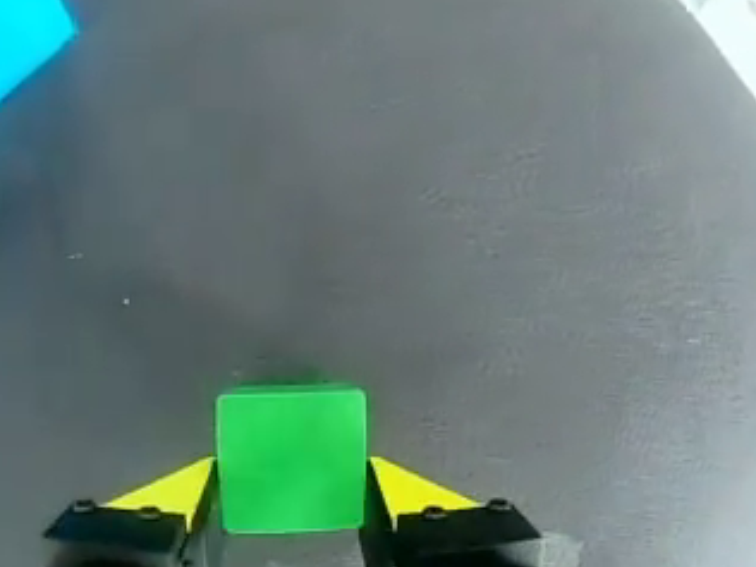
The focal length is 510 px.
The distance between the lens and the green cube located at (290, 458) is 0.093 meters.
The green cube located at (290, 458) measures 0.030 meters across.
